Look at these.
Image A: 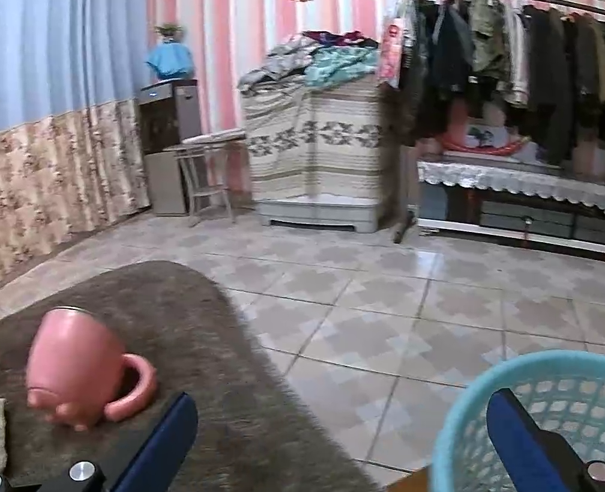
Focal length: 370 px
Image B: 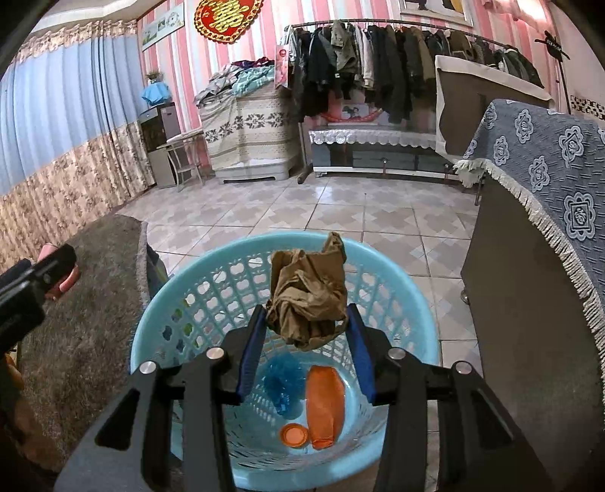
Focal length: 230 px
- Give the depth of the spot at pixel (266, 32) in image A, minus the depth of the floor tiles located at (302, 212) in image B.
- 0.85 m
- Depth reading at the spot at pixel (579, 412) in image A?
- 0.24 m
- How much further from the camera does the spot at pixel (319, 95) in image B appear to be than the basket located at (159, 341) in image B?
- 1.39 m
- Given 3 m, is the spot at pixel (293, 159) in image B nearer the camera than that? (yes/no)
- yes
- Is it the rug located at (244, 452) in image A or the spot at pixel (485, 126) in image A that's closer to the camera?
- the rug located at (244, 452) in image A
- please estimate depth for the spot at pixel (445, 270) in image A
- 1.50 m
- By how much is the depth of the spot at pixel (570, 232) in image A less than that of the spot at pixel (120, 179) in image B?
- 0.48 m
